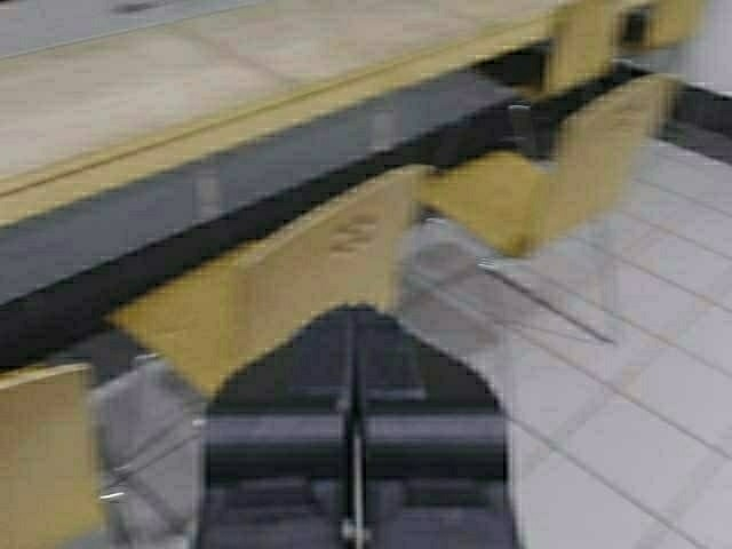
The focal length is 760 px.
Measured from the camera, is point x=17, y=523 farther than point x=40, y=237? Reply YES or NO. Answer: NO.
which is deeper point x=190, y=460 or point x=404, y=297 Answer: Point x=404, y=297.
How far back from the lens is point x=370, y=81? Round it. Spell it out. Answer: One hundred sixty-nine centimetres.
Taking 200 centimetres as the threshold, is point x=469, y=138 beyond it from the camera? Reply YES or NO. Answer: YES.
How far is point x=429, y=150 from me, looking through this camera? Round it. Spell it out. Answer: Two hundred fifty-nine centimetres.
